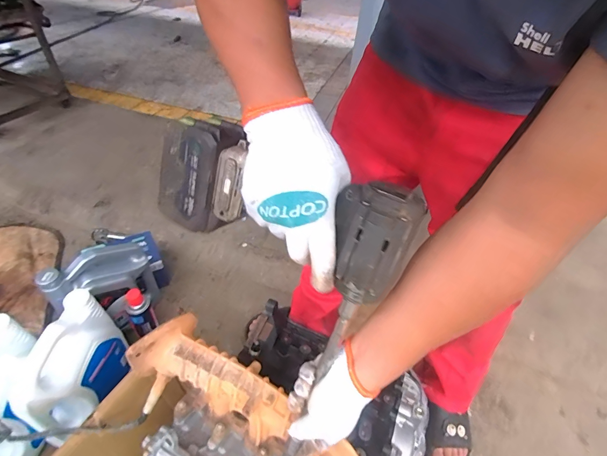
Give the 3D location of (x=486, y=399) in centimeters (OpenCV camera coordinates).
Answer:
(48.4, 45.1, 90.2)

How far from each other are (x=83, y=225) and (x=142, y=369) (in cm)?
92.4

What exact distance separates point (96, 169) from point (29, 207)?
28.6cm

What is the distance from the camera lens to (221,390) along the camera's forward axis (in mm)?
505

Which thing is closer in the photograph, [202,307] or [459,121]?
[459,121]

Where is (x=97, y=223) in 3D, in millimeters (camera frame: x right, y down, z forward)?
(-774, -20, 1244)

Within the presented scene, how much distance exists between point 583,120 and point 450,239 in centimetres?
13.1

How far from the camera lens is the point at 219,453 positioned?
517 millimetres

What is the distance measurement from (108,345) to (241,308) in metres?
0.374

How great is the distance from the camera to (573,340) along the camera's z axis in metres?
1.010

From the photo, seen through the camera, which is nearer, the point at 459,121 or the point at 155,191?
the point at 459,121

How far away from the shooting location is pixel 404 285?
1.116ft

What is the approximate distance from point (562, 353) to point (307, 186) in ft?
3.534

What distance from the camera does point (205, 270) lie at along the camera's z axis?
3.732 ft

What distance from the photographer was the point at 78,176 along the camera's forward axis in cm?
142.3

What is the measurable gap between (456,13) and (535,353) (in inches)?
41.90

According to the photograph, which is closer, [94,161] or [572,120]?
[572,120]

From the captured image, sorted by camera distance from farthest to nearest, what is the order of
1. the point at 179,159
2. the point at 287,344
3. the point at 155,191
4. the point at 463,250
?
the point at 155,191
the point at 287,344
the point at 179,159
the point at 463,250

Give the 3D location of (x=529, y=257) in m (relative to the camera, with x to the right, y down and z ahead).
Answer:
(0.177, 0.023, 0.264)

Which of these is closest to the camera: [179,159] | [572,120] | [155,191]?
[572,120]

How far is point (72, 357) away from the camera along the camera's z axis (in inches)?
27.07

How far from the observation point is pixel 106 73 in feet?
7.189

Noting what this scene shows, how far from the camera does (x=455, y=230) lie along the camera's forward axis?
30.8 cm
